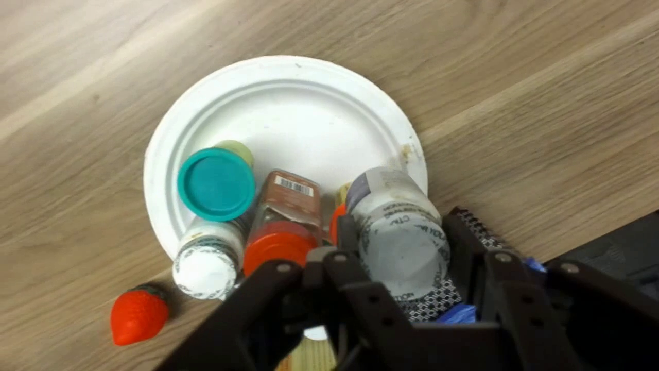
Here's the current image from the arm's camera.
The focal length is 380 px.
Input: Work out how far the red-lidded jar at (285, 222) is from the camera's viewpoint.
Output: ~223 mm.
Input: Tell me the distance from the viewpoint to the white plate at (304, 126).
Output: ~294 mm.
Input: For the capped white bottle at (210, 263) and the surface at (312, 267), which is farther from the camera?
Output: The capped white bottle at (210, 263).
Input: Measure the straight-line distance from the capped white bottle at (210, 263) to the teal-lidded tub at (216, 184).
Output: ~53 mm.
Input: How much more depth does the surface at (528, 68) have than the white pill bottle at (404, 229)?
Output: ~138 mm.
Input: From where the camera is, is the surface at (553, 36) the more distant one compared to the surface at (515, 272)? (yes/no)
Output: Yes.
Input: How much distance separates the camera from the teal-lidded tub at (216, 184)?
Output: ~255 mm.
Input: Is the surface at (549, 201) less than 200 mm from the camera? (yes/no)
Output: No.
